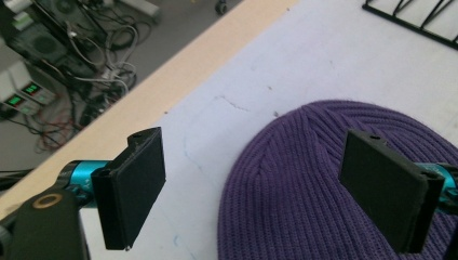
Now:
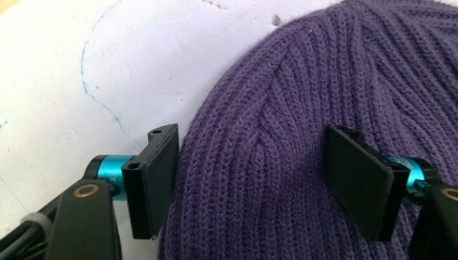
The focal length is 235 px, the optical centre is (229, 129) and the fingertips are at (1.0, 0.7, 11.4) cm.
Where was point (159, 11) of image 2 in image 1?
[219, 115]
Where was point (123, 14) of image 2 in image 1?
[203, 119]
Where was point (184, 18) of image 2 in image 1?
[230, 118]
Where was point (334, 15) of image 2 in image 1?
[295, 114]
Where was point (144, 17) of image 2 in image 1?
[212, 119]
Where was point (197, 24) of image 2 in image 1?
[236, 120]
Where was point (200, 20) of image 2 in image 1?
[238, 118]
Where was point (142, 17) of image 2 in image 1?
[211, 119]
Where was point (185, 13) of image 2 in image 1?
[231, 115]
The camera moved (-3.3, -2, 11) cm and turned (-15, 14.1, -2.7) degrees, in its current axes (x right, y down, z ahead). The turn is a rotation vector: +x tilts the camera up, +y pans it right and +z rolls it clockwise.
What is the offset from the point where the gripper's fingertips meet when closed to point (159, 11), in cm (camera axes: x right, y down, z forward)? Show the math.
Match in image 1: (219, 115)
Lens distortion: small
Without the rotation = (219, 115) rotated by (15, -14.1, 2.7) degrees = (159, 46)
Disparity in y = 46 - 11 = 35 px
Pixels from centre = 46 - 129 = -83 px
Depth = (focal length * move down - pixels from centre * move ahead) / disparity = (235 * (-2) - (-83) * 11) / 35 = (-470 - (-913)) / 35 = 443 / 35 = 12.7 cm
Right of the camera = (x - centre x) * depth / focal length = (159 - 229) * 12.7 / 235 = -3.8 cm
Down from the camera = (y - centre y) * depth / focal length = (11 - 129) * 12.7 / 235 = -6.4 cm
From the fingertips = (right, down, depth) - fingertips = (-3.8, -6.4, 12.7) - (1.0, 0.7, 11.4) = (-4.8, -7.1, 1.3) cm
Between the fingers? no
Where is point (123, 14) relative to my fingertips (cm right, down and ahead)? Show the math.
Match in image 1: (203, 119)
Lens distortion: small
Without the rotation = (203, 119) rotated by (15, -14.1, 2.7) degrees = (140, 49)
Disparity in y = 49 - 14 = 35 px
Pixels from centre = 49 - 129 = -80 px
Depth = (focal length * move down - pixels from centre * move ahead) / disparity = (235 * (-2) - (-80) * 11) / 35 = (-470 - (-880)) / 35 = 410 / 35 = 11.7 cm
Right of the camera = (x - centre x) * depth / focal length = (123 - 229) * 11.7 / 235 = -5.3 cm
Down from the camera = (y - centre y) * depth / focal length = (14 - 129) * 11.7 / 235 = -5.7 cm
From the fingertips = (right, down, depth) - fingertips = (-5.3, -5.7, 11.7) - (1.0, 0.7, 11.4) = (-6.3, -6.4, 0.3) cm
Between the fingers? no
